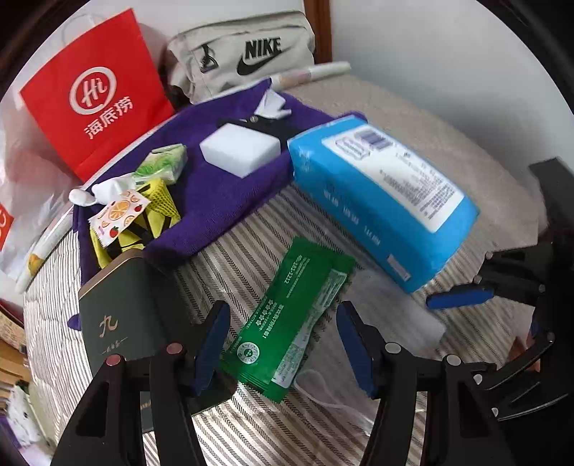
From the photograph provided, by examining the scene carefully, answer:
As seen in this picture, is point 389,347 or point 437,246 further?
point 437,246

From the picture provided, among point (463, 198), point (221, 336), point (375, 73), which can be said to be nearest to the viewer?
point (221, 336)

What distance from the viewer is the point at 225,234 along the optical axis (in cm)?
20.4

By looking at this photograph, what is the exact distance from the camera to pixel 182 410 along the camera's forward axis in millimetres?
45

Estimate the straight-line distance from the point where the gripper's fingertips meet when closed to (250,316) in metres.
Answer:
0.044

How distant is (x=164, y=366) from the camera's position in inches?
2.42

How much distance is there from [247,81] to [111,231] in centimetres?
35.4

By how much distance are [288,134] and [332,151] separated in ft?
0.371

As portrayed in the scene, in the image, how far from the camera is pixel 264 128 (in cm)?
25.2

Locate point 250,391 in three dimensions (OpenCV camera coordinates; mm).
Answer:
(-24, 105, 136)

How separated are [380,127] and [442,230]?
0.240m

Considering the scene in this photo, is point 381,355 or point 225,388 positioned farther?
point 225,388

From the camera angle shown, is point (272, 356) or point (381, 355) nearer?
point (381, 355)

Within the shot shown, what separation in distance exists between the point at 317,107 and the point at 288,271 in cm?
29.7

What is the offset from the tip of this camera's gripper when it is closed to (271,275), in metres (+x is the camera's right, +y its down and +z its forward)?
(-0.010, -0.013, 0.050)

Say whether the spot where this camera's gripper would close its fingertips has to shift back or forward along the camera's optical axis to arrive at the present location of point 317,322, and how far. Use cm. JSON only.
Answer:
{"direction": "forward", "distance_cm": 2.7}

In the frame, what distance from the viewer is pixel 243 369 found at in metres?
0.142

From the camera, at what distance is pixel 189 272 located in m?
0.188

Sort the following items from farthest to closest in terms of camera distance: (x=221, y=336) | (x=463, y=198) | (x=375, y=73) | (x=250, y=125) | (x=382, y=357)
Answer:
(x=375, y=73) > (x=250, y=125) > (x=463, y=198) > (x=221, y=336) > (x=382, y=357)

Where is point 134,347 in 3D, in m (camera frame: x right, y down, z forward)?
(-0.087, 0.057, 0.097)

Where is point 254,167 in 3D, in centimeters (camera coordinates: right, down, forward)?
(-2.9, -8.0, 20.5)

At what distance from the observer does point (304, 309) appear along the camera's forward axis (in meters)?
0.158

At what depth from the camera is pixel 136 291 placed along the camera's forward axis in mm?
116

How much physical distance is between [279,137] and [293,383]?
0.844ft

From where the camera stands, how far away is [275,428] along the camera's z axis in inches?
4.77

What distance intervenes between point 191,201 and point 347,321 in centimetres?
19.6

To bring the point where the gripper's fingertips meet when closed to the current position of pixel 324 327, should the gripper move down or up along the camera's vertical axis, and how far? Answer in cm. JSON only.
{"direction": "down", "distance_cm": 2.4}
